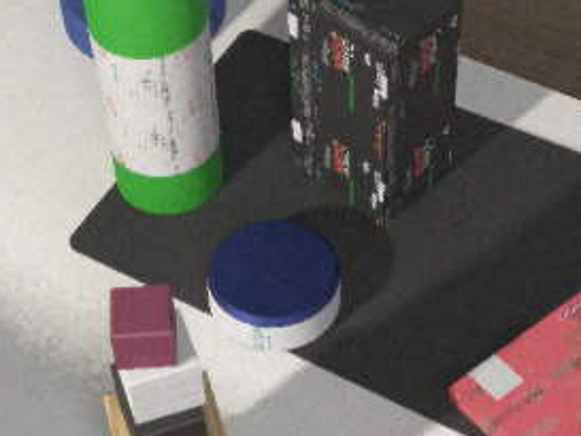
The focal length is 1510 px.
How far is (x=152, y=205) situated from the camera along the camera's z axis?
102.8cm

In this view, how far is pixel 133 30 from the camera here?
898 millimetres

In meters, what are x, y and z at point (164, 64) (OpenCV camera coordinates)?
(-0.077, -0.094, 0.923)

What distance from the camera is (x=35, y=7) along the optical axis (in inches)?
46.16

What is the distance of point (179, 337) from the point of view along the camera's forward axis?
736 mm

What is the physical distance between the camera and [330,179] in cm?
103.4

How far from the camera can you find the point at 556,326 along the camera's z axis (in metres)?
0.951

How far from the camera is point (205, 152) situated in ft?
3.296

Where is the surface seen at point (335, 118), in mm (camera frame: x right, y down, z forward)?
(28, -65, 981)

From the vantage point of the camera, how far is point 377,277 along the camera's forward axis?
3.264 ft

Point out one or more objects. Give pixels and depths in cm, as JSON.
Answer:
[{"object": "bottle", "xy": [150, 30], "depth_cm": 89.9}, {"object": "can", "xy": [273, 286], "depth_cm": 94.9}]
